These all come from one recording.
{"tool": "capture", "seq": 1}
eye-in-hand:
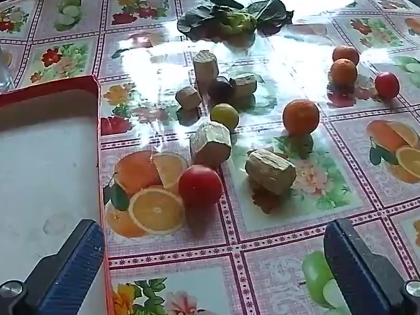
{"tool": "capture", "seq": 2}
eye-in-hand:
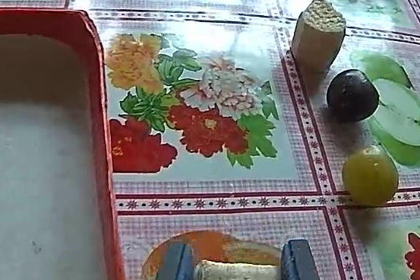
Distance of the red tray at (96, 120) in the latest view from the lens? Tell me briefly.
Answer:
Around 0.188 m.
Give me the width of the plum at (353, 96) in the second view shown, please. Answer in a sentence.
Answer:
I'd put it at 0.028 m.
